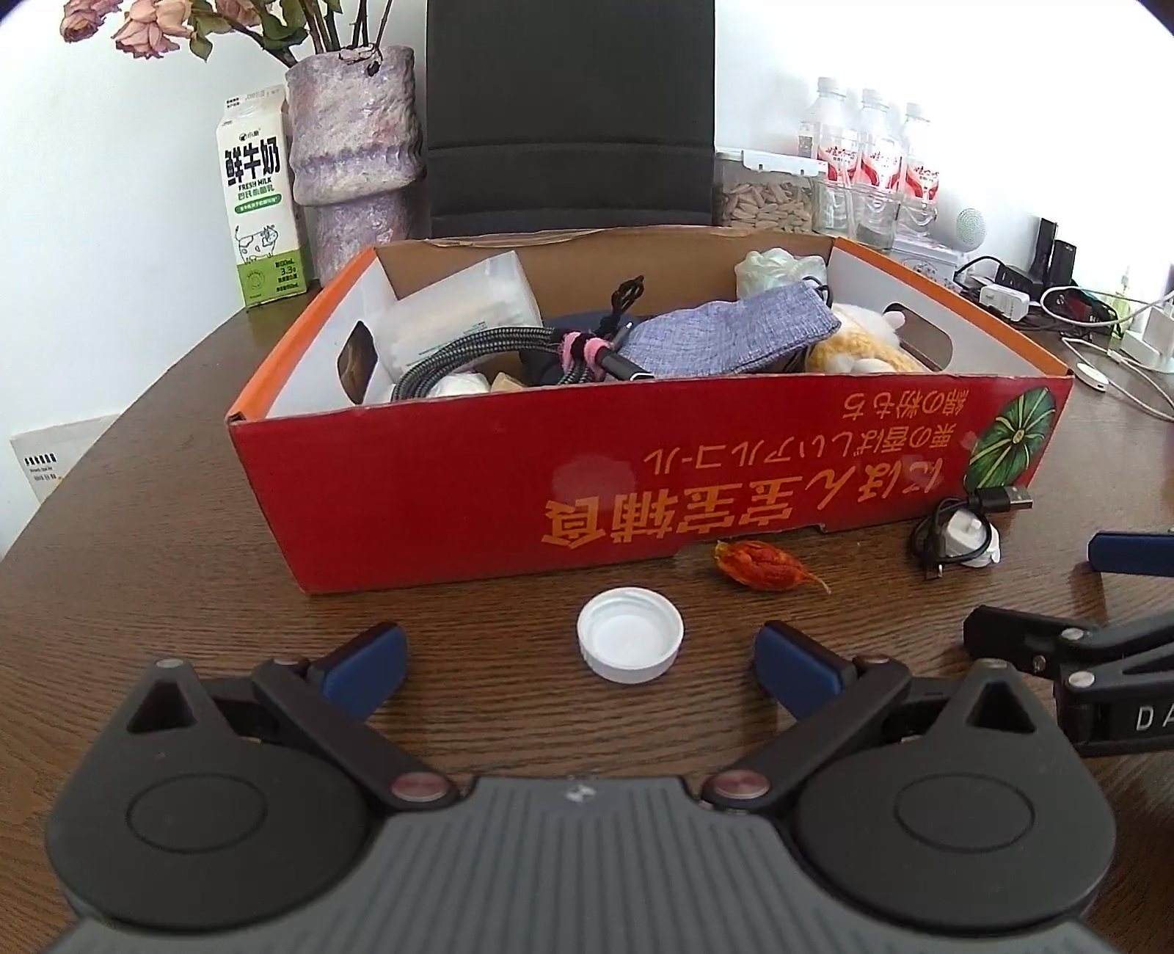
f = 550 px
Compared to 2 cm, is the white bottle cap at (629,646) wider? yep
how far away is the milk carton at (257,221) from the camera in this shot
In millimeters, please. 434 mm
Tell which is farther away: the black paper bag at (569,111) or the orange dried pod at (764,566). the black paper bag
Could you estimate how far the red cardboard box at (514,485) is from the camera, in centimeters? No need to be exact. 15 cm
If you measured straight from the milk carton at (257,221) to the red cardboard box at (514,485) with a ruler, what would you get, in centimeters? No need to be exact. 50 cm
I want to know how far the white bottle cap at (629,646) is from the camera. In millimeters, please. 151 mm
